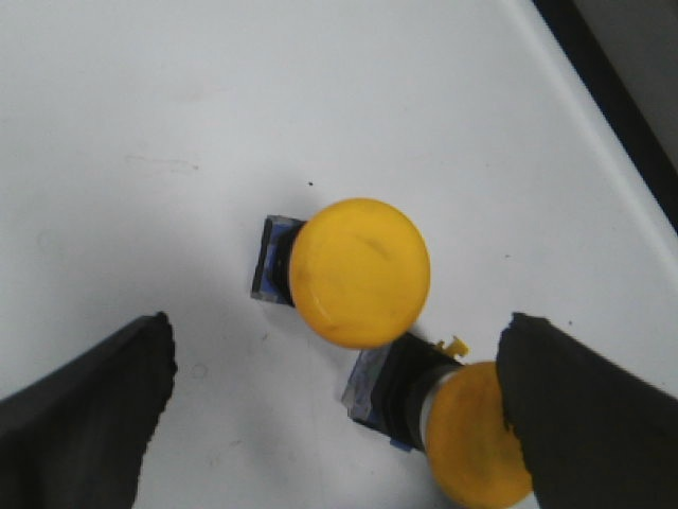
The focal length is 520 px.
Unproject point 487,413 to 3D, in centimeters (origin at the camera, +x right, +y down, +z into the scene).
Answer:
(4.0, 4.9, 14.1)

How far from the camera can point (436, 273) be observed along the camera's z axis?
22.4 cm

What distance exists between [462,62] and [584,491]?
19.2 cm

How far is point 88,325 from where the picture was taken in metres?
0.180

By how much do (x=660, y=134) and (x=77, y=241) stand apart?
0.265 meters

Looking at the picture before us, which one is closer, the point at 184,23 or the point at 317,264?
the point at 317,264

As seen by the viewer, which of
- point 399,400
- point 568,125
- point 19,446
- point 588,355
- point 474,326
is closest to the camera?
point 19,446

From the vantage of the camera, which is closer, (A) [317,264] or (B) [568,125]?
(A) [317,264]

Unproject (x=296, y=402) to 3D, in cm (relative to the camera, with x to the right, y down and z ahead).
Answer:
(-1.7, 6.6, 20.2)

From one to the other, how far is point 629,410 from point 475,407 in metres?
0.070

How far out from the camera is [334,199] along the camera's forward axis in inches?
8.31

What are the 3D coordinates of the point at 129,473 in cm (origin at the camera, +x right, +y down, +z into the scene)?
(-3.8, 4.4, 9.4)

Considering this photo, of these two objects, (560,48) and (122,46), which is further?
(560,48)

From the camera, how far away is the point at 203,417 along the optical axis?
19.1cm

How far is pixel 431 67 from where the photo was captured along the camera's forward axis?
9.03 inches

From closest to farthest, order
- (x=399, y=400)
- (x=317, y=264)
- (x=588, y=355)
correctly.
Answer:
(x=588, y=355) → (x=317, y=264) → (x=399, y=400)

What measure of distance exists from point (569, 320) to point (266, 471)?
0.151m

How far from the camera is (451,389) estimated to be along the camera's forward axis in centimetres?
14.2

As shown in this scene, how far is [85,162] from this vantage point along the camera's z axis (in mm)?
183

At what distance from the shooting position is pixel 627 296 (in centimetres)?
25.7

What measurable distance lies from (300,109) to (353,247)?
0.094 meters

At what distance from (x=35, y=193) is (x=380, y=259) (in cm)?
12.3

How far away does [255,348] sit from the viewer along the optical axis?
198 millimetres
